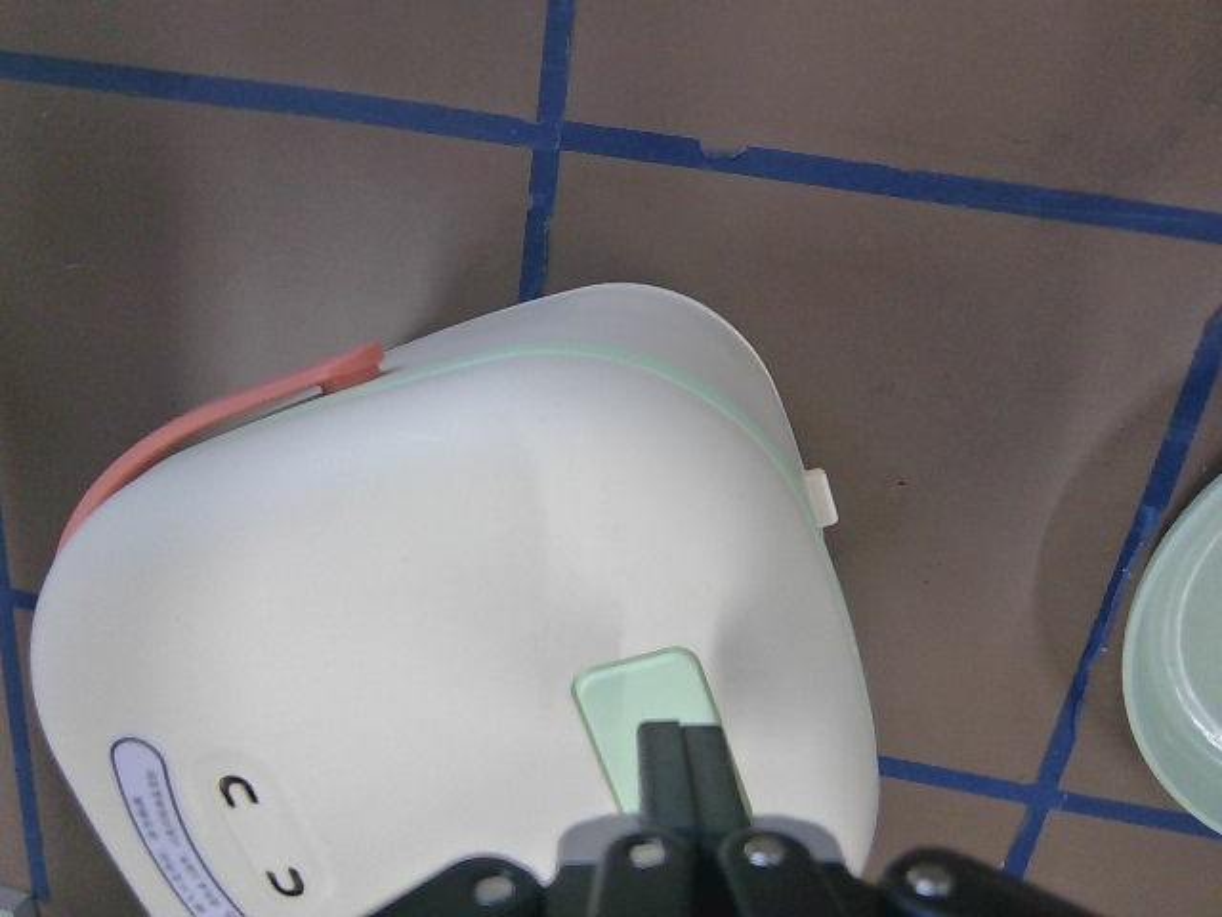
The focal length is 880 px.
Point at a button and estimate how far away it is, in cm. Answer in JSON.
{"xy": [640, 698], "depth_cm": 17.1}
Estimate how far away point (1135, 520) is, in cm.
33.3
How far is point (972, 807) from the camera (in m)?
0.384
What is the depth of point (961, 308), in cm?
31.6
